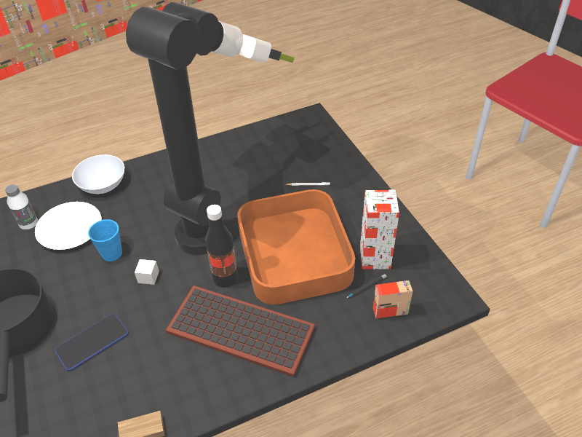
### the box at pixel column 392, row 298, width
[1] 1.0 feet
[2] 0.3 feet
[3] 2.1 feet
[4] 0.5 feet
[2] 0.3 feet

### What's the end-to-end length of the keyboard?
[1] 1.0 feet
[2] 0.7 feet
[1] 1.0 feet

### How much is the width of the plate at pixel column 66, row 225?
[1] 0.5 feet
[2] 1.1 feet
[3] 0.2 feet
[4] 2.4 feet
[1] 0.5 feet

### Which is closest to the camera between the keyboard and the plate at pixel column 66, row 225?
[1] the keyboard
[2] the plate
[1] the keyboard

